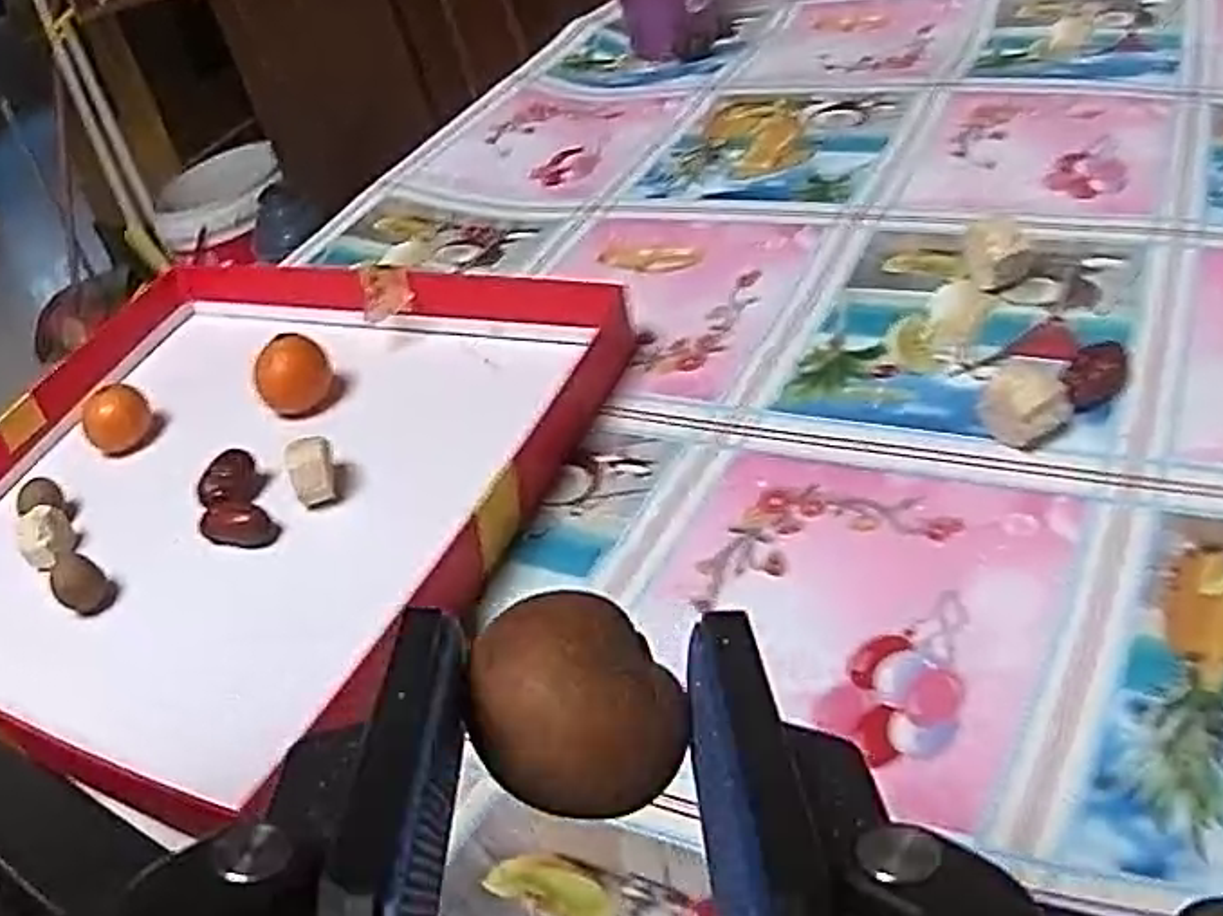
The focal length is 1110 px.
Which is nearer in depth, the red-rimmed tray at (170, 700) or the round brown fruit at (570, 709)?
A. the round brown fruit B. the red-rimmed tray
A

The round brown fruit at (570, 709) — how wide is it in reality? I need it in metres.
0.021 m

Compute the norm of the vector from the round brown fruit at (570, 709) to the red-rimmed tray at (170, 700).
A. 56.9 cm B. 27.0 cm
B

